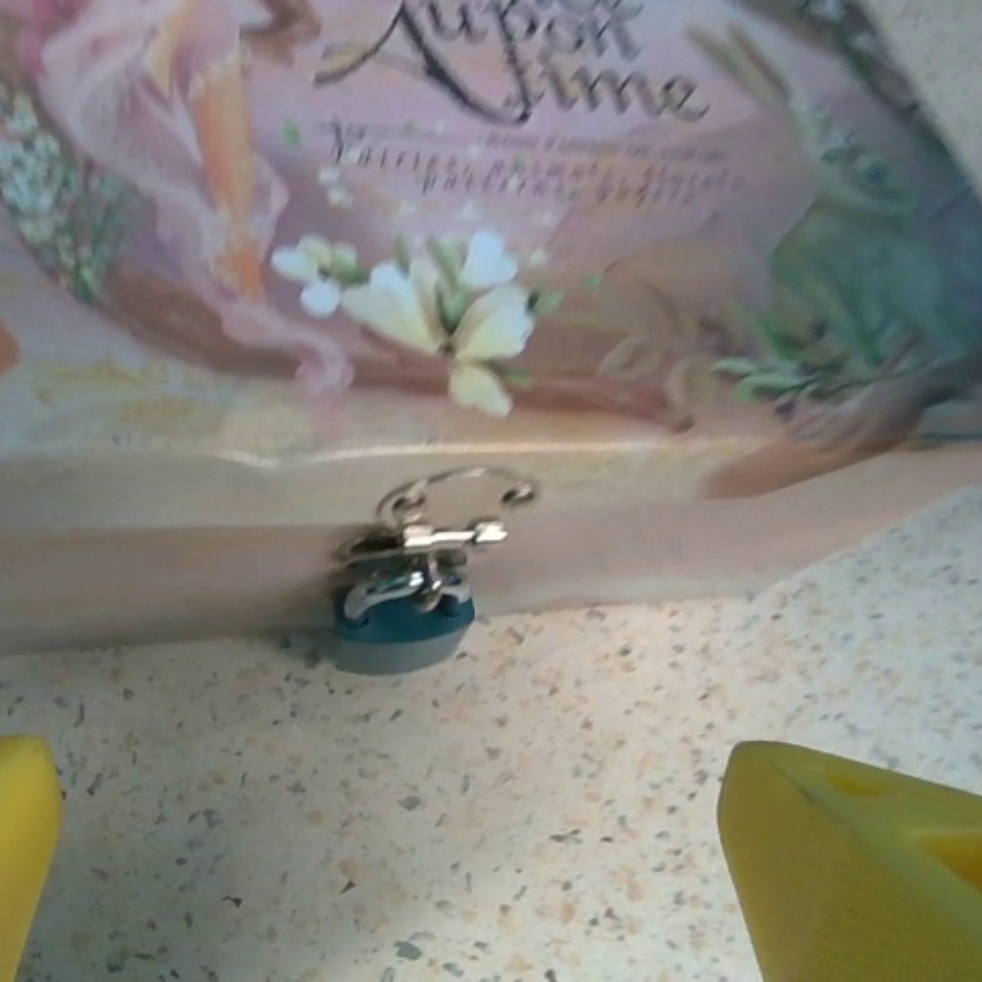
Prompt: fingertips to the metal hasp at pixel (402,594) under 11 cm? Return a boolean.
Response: true

